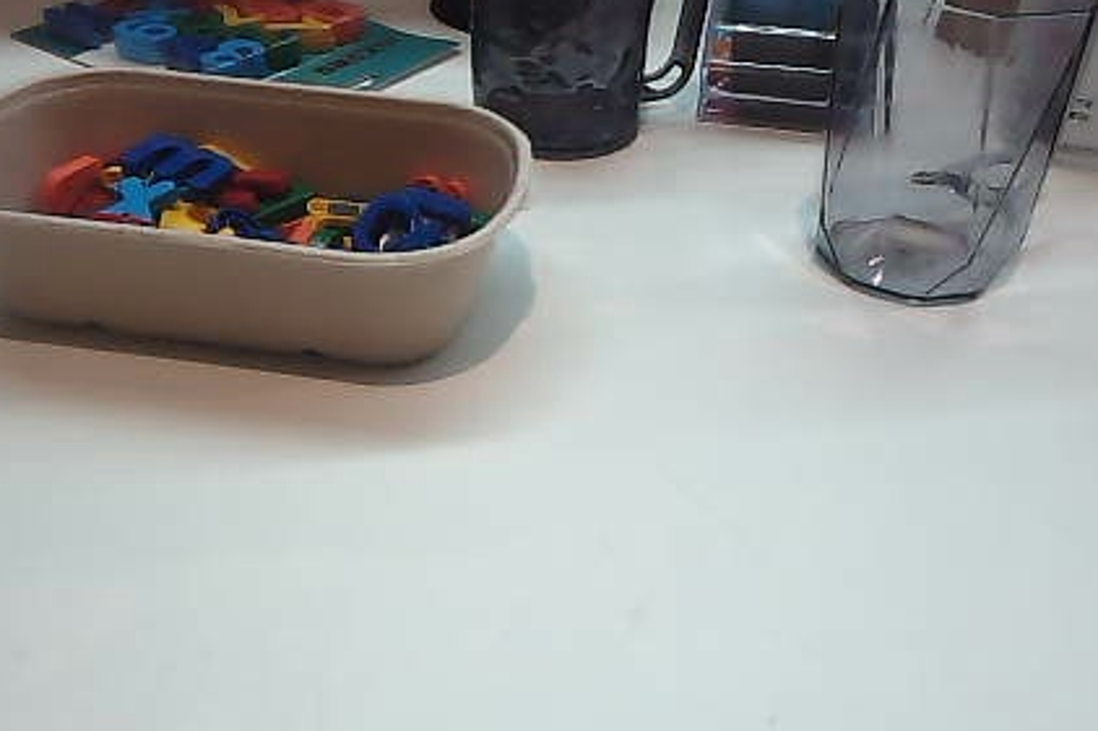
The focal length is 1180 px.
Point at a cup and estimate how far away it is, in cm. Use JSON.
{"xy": [964, 29], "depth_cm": 34.7}
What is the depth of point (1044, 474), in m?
0.334
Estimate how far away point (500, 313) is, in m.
0.391
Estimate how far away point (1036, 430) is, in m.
0.349
